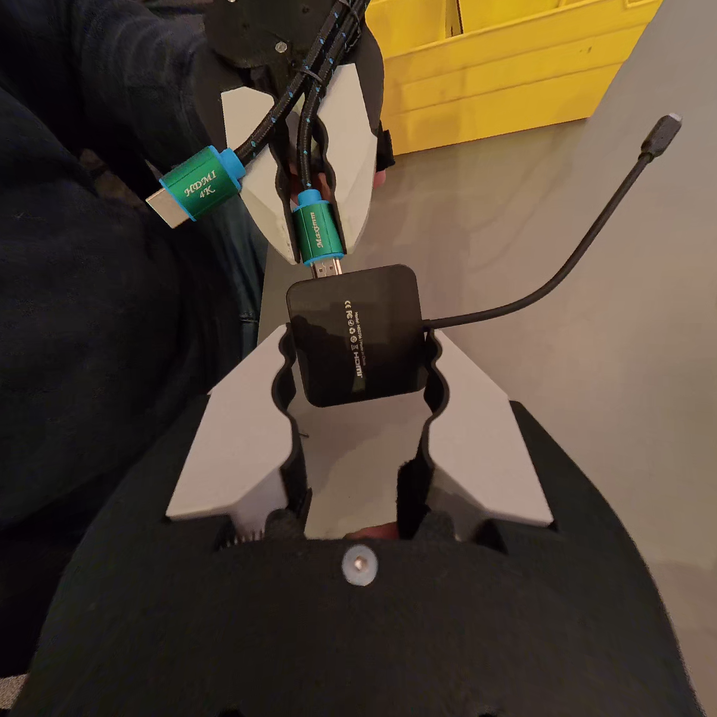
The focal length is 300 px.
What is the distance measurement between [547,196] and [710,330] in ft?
0.57

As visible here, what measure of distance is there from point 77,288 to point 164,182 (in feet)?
0.53

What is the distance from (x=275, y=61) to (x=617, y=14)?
0.28 metres

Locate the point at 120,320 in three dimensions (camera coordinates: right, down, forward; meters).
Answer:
(-0.192, -0.031, 0.242)

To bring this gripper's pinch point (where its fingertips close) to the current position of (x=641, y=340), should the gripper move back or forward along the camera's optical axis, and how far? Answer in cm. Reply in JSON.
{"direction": "forward", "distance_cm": 9.0}

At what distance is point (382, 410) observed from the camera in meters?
0.27

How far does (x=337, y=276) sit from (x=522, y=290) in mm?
213

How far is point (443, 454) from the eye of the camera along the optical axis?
0.240 feet

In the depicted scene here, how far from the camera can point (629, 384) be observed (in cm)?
23.5

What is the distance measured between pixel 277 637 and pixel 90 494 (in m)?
0.31

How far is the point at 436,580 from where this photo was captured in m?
0.05

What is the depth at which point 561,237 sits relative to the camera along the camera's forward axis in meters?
0.28

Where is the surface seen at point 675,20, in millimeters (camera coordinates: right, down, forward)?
(343, -366, 326)

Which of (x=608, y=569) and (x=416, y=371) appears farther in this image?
(x=416, y=371)

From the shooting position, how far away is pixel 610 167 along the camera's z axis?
0.957 feet

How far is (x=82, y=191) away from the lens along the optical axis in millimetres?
249

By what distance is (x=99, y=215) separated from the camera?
0.833 feet

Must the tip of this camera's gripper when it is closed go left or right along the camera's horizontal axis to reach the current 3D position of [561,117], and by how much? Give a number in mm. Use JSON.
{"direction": "right", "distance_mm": 207}

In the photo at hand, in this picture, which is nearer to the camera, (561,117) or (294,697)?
(294,697)

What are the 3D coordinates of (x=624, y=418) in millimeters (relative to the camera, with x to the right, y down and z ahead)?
(203, 45, 229)

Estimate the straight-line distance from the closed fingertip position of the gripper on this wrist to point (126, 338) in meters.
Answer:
0.21

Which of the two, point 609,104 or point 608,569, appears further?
point 609,104

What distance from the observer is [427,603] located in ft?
0.15

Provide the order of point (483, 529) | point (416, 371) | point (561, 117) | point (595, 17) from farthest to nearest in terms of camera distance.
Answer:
point (561, 117), point (595, 17), point (416, 371), point (483, 529)

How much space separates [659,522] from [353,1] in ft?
1.17

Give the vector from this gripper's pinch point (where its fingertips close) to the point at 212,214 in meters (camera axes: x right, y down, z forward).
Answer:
(-0.191, -0.173, 0.240)

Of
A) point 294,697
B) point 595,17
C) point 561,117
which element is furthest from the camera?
point 561,117
